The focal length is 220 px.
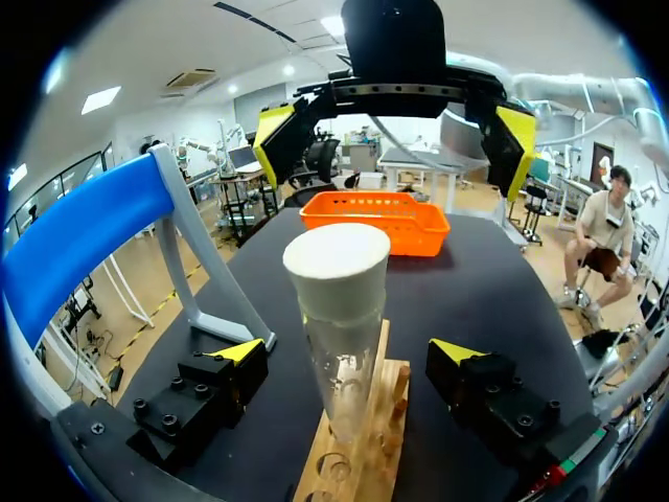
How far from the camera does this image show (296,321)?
311mm

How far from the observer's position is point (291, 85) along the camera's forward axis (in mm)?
4052

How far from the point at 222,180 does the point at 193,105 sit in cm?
407.9

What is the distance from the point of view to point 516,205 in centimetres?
290.8

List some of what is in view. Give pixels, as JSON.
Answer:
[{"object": "white stopper", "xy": [337, 267]}]

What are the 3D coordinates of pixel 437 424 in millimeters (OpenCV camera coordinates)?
(97, 170, 172)

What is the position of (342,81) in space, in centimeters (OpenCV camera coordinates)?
(-0.2, -12.2, 11.4)

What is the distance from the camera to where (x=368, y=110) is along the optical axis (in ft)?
0.440

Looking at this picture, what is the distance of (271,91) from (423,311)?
621.3 centimetres

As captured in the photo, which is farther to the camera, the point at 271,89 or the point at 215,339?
the point at 271,89

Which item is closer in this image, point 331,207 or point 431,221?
point 431,221

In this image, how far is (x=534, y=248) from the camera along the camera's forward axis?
71.61 inches

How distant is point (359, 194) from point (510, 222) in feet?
9.174

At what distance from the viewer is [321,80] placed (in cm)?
390.2

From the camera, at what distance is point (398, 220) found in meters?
0.380

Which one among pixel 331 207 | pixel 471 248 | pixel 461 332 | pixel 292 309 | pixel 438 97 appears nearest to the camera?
pixel 438 97

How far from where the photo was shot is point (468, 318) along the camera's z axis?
0.289 meters

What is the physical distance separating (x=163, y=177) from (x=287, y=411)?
273 millimetres
